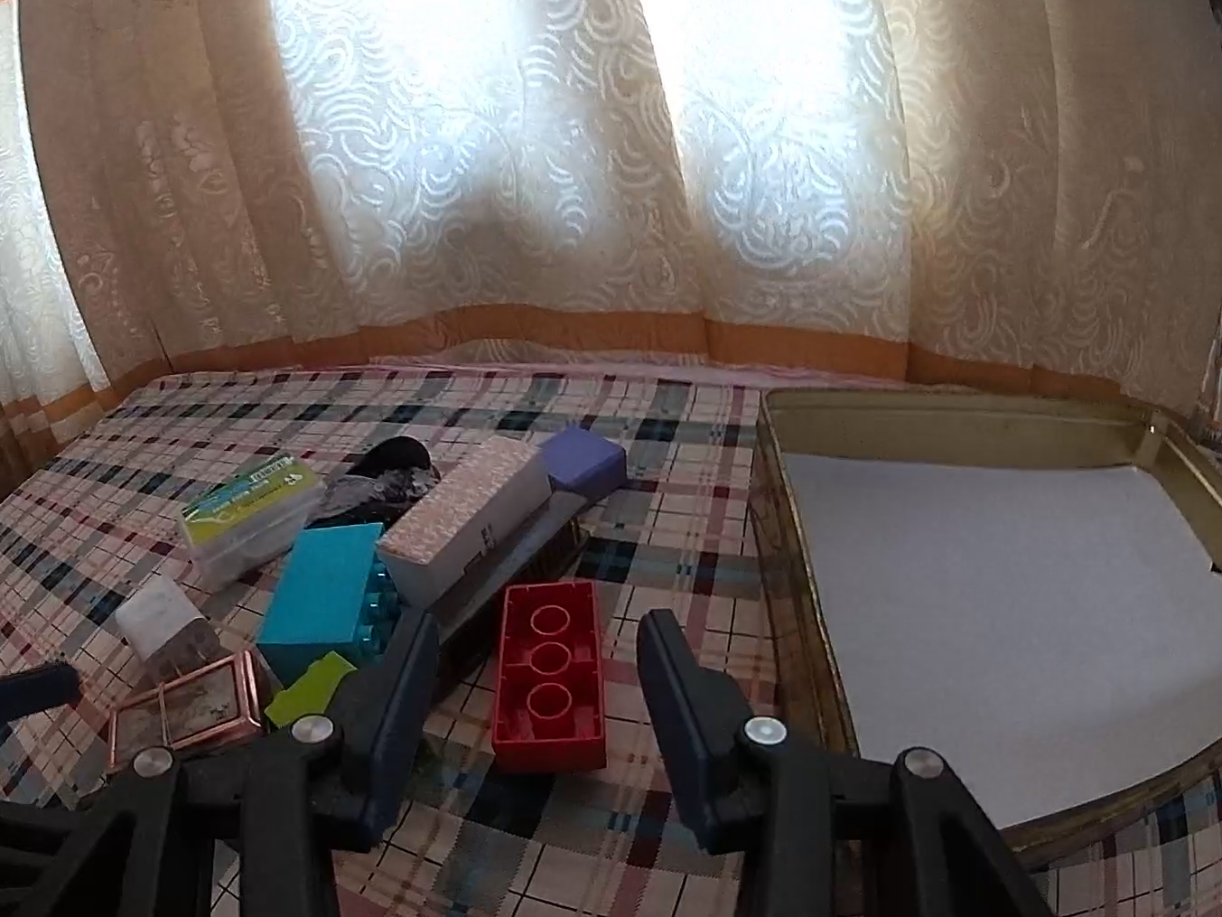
<question>Suppose both were swapped for identical balls at the same spots. Which ball would appear larger, the red studded brick located at x=551, y=676 or the lilac block located at x=584, y=465?
A. the red studded brick
B. the lilac block</question>
<answer>A.</answer>
<question>If objects were handed over in order from the top of the image to the bottom, which of the lilac block located at x=584, y=465 or the red studded brick located at x=551, y=676 would be handed over last?
A. the lilac block
B. the red studded brick</question>
<answer>B.</answer>
